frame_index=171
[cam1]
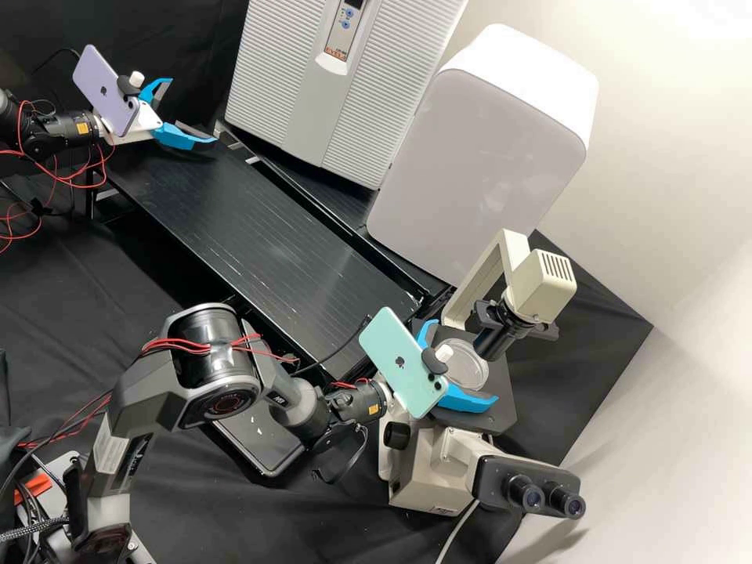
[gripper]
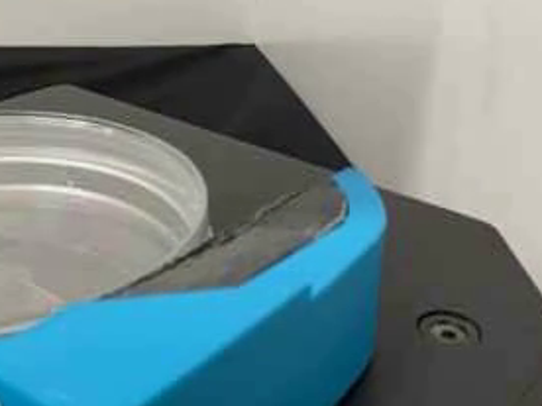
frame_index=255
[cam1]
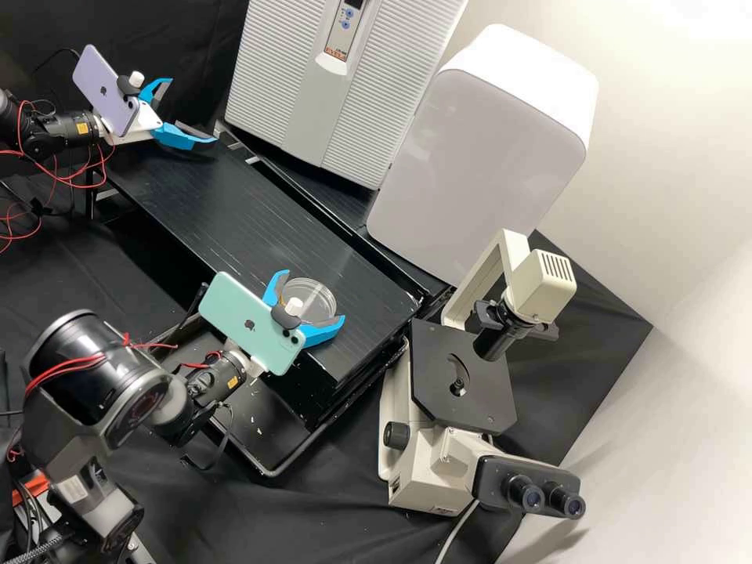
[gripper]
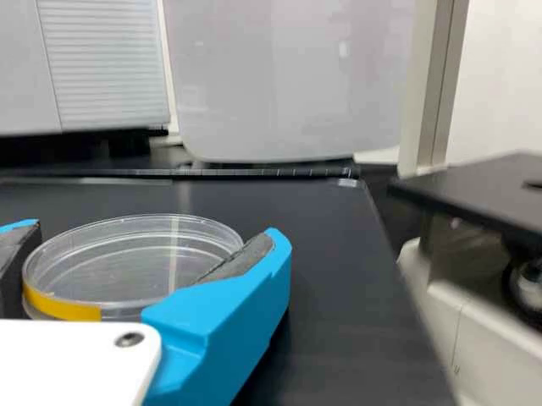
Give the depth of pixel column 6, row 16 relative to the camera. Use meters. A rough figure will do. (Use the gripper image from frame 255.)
0.42
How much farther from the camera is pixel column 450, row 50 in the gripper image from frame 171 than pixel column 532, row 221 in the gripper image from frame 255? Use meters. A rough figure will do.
0.34
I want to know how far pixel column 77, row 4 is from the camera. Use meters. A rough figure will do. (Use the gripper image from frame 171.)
0.83
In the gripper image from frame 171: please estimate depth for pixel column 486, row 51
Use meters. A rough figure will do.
0.50
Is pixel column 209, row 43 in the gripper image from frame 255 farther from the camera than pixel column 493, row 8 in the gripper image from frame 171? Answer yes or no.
No.
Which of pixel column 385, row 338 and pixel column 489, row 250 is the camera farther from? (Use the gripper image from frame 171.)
pixel column 489, row 250
